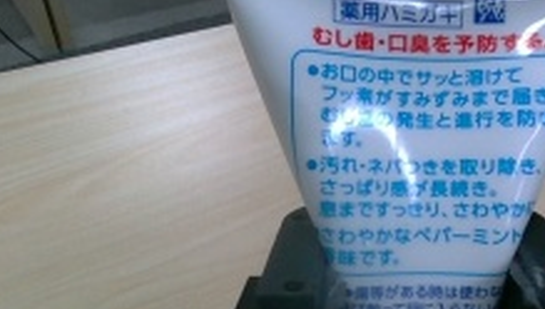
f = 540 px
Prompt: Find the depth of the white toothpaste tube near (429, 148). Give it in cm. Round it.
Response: ~7 centimeters

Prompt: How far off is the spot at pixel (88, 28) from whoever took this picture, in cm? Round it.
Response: ~159 centimeters

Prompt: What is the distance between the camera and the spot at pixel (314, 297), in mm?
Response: ~70 millimeters

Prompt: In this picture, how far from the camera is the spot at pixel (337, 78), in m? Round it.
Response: ~0.07 meters

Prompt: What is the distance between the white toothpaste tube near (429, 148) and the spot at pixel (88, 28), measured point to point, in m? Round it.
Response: ~1.64 meters

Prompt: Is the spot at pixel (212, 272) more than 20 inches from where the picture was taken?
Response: No

